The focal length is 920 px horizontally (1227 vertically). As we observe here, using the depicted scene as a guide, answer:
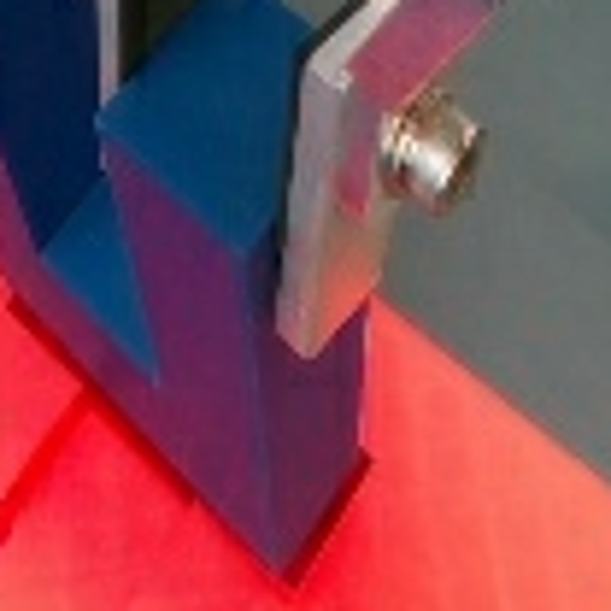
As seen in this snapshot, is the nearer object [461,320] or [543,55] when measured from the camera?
[461,320]

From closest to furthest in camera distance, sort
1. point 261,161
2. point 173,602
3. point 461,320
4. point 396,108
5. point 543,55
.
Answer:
point 396,108 → point 261,161 → point 173,602 → point 461,320 → point 543,55

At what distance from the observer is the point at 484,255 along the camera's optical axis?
326 millimetres

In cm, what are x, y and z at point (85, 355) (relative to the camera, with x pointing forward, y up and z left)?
(23.9, -1.0, 5.8)

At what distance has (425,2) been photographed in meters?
0.120

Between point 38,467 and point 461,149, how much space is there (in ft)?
0.524

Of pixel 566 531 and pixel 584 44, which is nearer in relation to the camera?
pixel 566 531

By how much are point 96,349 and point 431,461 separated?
8.7 cm

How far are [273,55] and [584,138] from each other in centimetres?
22.0

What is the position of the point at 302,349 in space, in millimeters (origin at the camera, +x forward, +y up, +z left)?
(147, -5, 1)

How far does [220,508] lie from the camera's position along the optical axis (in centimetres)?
22.4

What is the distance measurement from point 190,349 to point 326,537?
0.077 meters

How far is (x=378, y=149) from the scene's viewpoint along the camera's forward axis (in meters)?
0.121

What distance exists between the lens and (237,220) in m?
0.137

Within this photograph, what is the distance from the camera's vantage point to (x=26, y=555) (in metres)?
0.237

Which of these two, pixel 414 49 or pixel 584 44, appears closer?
pixel 414 49

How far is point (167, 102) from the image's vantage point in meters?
0.147

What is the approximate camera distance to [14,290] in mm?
256

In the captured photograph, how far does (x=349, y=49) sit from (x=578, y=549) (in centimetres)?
14.2

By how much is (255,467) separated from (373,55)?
3.28 inches

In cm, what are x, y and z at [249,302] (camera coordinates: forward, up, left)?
(14.4, 0.0, 0.9)

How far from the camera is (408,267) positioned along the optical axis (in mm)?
324

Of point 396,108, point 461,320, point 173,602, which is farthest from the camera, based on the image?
point 461,320
